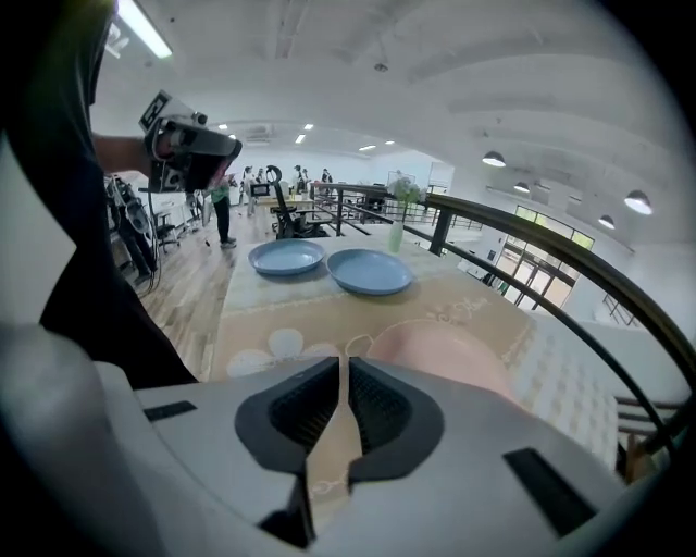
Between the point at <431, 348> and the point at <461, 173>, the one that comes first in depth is the point at <431, 348>.
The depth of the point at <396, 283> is 17.4 in.
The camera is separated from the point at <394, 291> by 15.7 in.
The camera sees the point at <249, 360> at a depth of 8.9 in.
